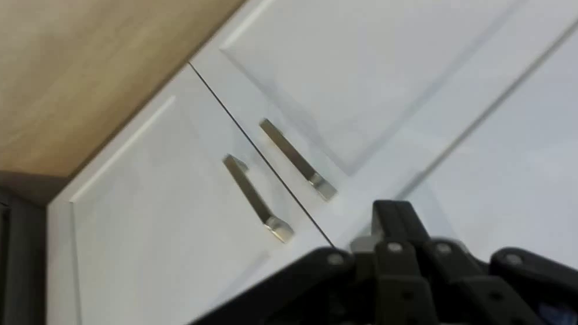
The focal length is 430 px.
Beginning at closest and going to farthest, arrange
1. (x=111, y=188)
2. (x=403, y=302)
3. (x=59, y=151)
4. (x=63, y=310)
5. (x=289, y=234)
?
(x=403, y=302), (x=289, y=234), (x=63, y=310), (x=111, y=188), (x=59, y=151)

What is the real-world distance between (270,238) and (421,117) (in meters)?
0.193

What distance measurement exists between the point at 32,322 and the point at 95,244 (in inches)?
5.42

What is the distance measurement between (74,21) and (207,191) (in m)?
0.458

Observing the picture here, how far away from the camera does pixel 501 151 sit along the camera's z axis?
33.6cm

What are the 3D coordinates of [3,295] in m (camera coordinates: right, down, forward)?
(-0.417, 0.196, 0.645)

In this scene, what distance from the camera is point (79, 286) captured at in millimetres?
619

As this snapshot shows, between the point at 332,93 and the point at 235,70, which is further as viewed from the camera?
the point at 235,70

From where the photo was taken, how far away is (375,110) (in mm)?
448

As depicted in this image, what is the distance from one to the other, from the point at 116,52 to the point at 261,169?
49.3cm

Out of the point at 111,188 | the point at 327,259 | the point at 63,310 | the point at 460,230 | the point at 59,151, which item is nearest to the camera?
the point at 327,259

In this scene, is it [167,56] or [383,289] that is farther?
[167,56]

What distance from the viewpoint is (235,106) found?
615mm

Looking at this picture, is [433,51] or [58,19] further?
[58,19]

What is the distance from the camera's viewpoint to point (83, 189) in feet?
2.576

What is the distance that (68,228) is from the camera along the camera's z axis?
73.5 centimetres

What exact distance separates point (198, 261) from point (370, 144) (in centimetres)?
23.7

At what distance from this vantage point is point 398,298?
93 millimetres

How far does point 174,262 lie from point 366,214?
26.0 centimetres

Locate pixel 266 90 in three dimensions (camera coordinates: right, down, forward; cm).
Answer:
(-3.0, -9.8, 59.4)

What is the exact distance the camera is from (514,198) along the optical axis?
310 mm

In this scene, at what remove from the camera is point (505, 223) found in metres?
0.304

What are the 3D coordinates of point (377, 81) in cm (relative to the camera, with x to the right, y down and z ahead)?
(9.8, -8.9, 47.2)
